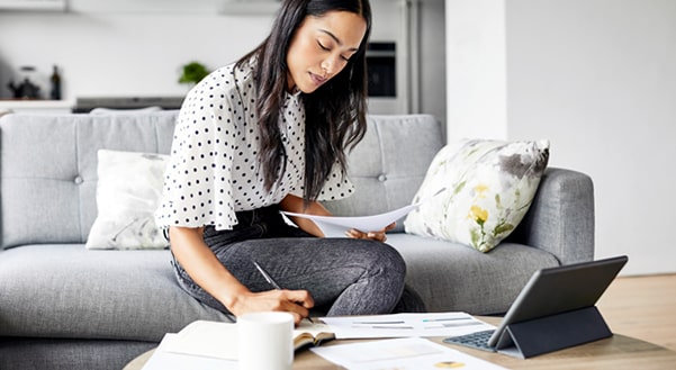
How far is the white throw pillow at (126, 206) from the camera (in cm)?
245.5
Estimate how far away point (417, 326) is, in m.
1.363
